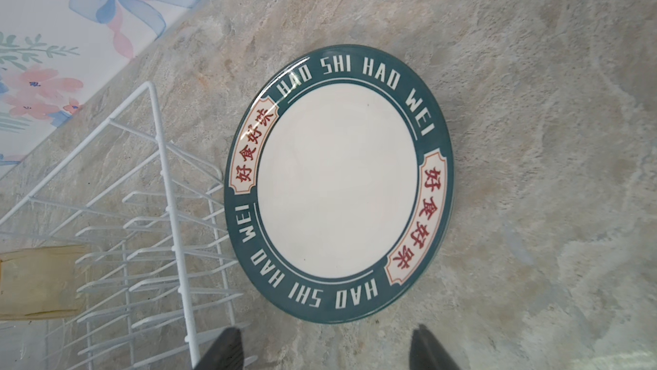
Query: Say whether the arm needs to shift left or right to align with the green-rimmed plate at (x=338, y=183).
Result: Hmm, right.
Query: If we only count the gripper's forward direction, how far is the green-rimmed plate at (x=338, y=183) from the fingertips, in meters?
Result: Still 0.167 m.
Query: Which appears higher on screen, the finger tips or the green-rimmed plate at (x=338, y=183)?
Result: In the camera image, the green-rimmed plate at (x=338, y=183) appears higher than the finger tips.
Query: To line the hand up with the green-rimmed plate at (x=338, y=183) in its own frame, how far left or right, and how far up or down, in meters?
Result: The gripper should go 0.013 m right and 0.046 m down.
